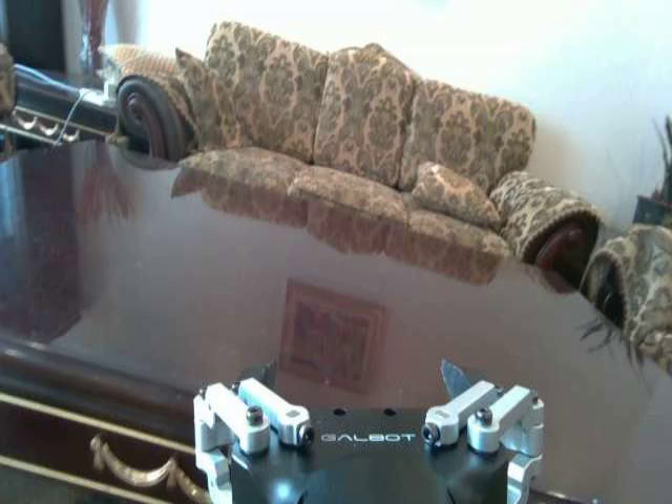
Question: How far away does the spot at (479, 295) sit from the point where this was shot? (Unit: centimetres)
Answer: ~87.5 centimeters

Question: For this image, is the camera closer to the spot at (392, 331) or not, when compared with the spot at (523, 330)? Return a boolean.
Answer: True

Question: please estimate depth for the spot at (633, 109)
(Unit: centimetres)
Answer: ~222.3 centimeters

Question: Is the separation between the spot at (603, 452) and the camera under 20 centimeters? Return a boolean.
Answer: False

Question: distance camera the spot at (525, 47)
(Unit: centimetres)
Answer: ~220.4 centimeters

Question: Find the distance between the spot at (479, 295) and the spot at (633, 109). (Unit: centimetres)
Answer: ~222.0 centimeters

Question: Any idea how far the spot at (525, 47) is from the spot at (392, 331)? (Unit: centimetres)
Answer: ~223.4 centimeters

